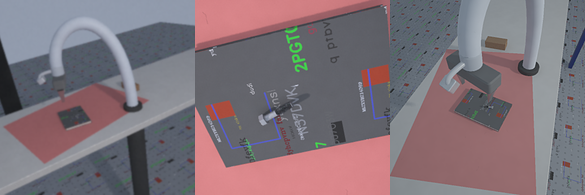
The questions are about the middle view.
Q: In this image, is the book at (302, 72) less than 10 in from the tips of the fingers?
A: yep
